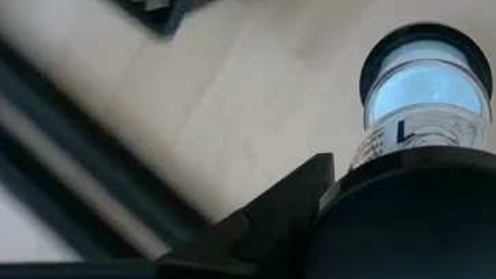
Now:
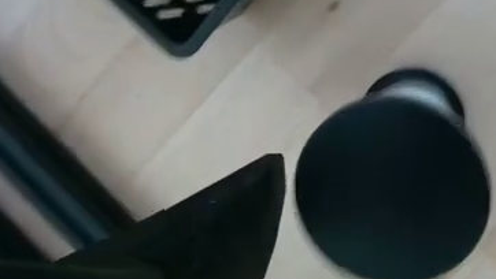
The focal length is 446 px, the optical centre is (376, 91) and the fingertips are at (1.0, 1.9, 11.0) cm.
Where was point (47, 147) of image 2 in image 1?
[97, 131]
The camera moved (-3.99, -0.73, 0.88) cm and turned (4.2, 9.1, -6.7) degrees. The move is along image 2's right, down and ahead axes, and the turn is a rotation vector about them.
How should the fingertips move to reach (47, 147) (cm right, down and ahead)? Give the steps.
In image 1: (97, 131)
Lens distortion: small
Without the rotation = (97, 131) rotated by (-4.2, -9.1, 6.7) degrees = (-21, 130)
Parallax in x = -21 - 47 = -68 px
Pixels from centre = -21 - 376 = -397 px
Depth = (focal length * move right - pixels from centre * move ahead) / parallax = (446 * (-3.99) - (-397) * 0.88) / (-68) = (-1779.54 - (-349.36)) / (-68) = -1430.18 / (-68) = 21.0 cm
Right of the camera: about -15.7 cm
Down from the camera: about 2.7 cm
Offset = (right, down, depth) - fingertips = (-15.7, 2.7, 21.0) - (1.0, 1.9, 11.0) = (-16.7, 0.8, 10.0) cm
If I closed now, would that point be between the fingertips? no
